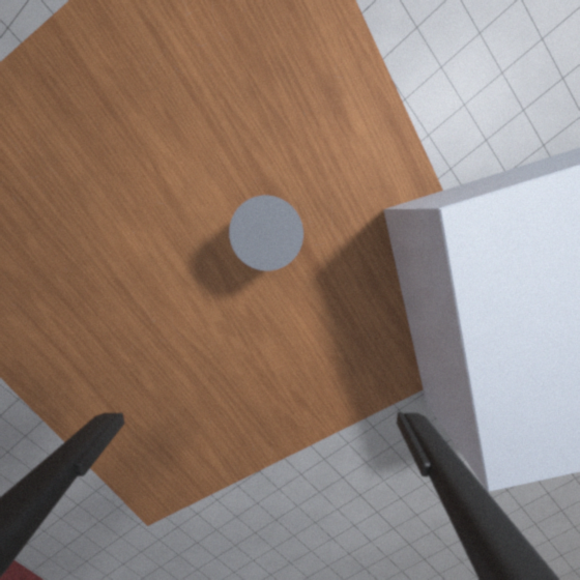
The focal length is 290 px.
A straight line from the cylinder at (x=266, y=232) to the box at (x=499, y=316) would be 5 inches long.
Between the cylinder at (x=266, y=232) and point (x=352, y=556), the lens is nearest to the cylinder at (x=266, y=232).
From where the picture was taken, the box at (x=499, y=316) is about 6 inches away.
